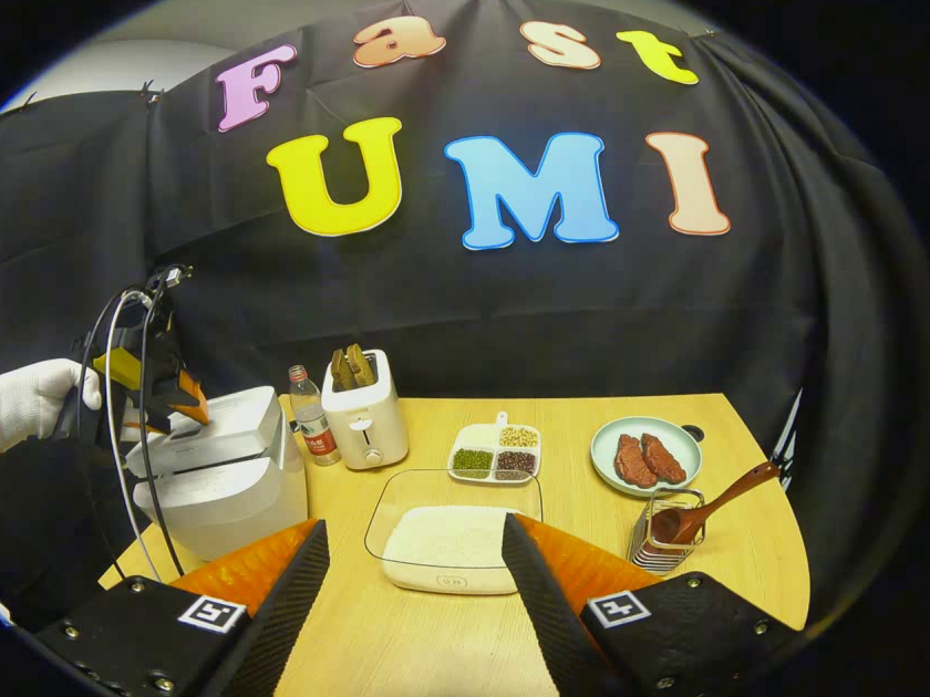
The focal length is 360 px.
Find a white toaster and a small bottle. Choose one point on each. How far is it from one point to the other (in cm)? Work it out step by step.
White toaster: pixel (363, 408), depth ≈ 53.9 cm
Small bottle: pixel (305, 399), depth ≈ 58.0 cm
Difference in the image plane ≈ 10.8 cm
Depth difference = 58.0 − 53.9 = 4.1 cm
Distance = √(difference in the image plane² + depth difference²) = √(10.8² + 4.1²) = 11.6 cm
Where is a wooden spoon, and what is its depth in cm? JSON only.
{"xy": [673, 521], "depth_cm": 29.0}
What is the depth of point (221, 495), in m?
0.376
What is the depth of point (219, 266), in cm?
81.8
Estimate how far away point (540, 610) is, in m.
0.087
